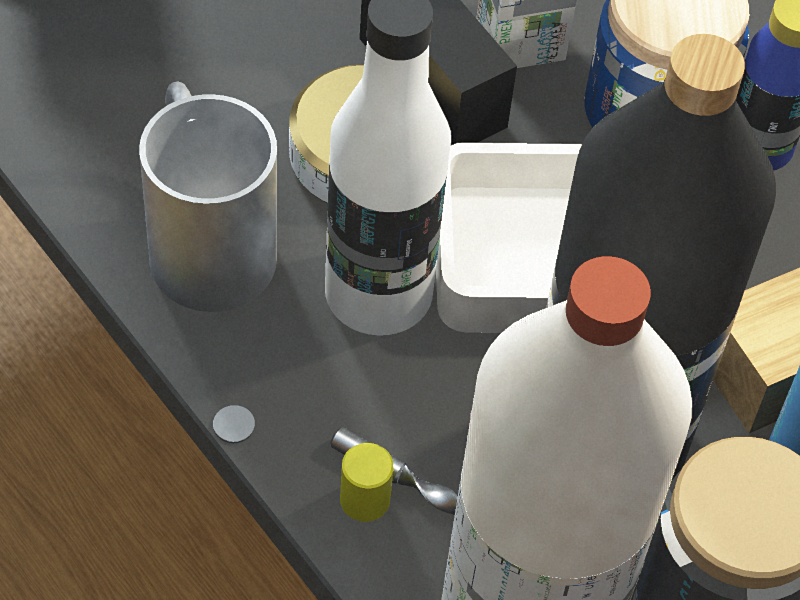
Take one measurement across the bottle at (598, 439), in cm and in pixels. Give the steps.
True span ≈ 8.6 cm
Edges: (470, 418), (680, 453)
Apparent span = √((680 - 470)² + (453 - 418)²) = 213 px
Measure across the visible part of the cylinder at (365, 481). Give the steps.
True span ≈ 2.5 cm
Edges: (341, 480), (391, 484)
Apparent span = √((391 - 341)² + (484 - 480)²) = 50 px
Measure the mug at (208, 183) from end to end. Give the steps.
True span ≈ 12.1 cm
Edges: (208, 95), (208, 311)
Apparent span = 311 - 95 = 216 px
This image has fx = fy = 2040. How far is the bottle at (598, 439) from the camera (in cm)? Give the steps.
Distance from the camera = focal length · true span / apparent span = 2040 · 8.6 / 213 = 82.4 cm
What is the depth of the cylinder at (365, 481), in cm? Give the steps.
Distance from the camera = focal length · true span / apparent span = 2040 · 2.5 / 50 = 102.0 cm
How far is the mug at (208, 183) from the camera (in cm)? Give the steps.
Distance from the camera = focal length · true span / apparent span = 2040 · 12.1 / 216 = 114.3 cm
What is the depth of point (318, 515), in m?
1.051
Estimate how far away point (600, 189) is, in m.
0.872
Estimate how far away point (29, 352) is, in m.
2.141
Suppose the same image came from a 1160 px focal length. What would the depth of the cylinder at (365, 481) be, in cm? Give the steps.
Distance from the camera = focal length · true span / apparent span = 1160 · 2.5 / 50 = 58.0 cm
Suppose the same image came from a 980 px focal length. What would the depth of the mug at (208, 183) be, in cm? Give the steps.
Distance from the camera = focal length · true span / apparent span = 980 · 12.1 / 216 = 54.9 cm
